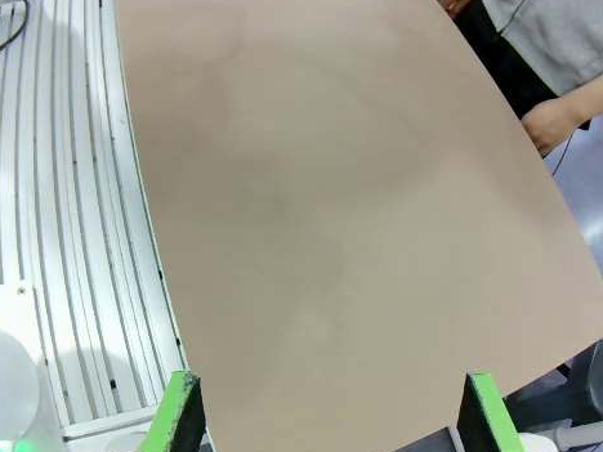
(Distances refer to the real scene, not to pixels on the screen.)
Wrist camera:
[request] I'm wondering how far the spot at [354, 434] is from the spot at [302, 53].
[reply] 49.3cm
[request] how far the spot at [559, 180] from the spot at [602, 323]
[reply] 185.2cm
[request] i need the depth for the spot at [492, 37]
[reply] 86.1cm
